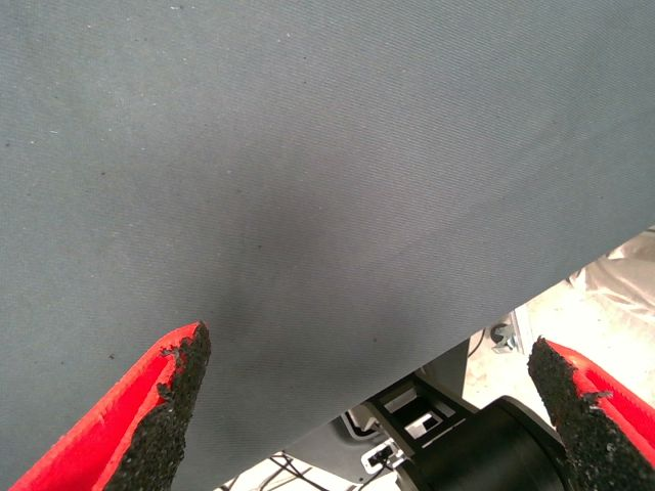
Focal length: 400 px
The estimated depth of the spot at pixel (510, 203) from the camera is 20.2 cm.
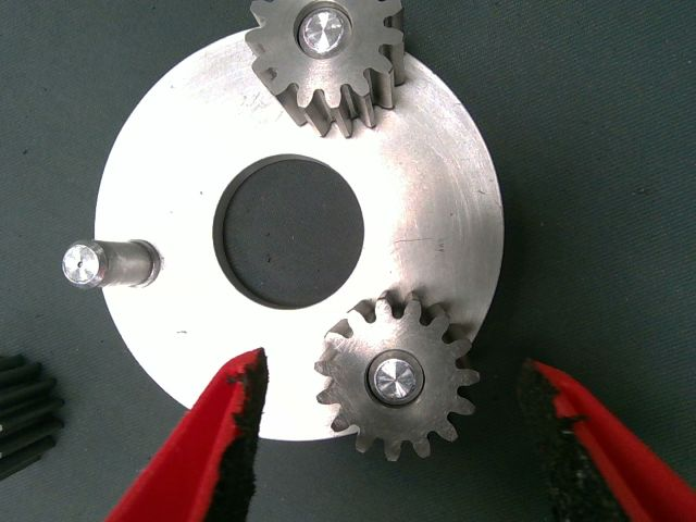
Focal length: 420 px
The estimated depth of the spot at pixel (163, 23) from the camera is 14.5 cm.
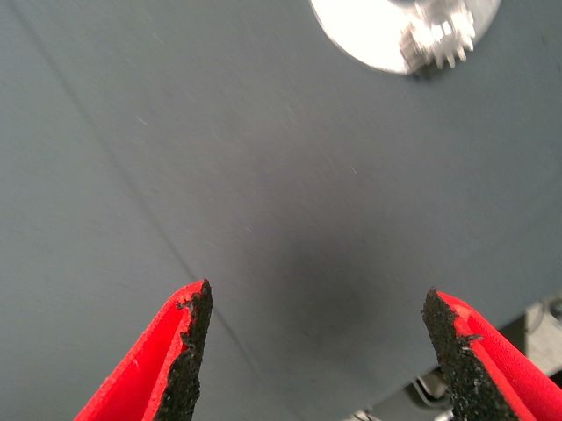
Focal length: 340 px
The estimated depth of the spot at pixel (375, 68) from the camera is 23.2 cm.
